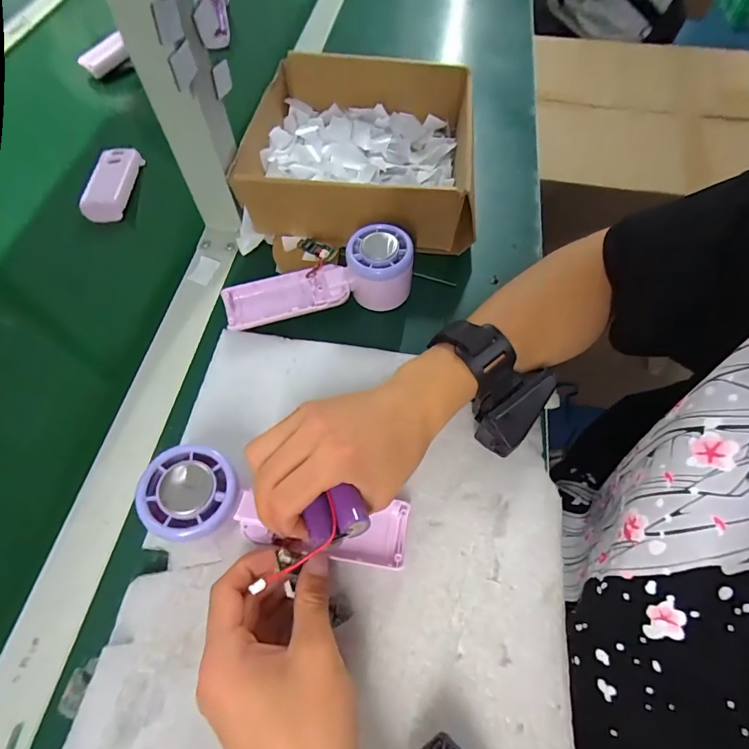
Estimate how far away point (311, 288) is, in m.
0.342
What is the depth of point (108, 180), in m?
0.456
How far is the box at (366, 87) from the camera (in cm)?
44.3
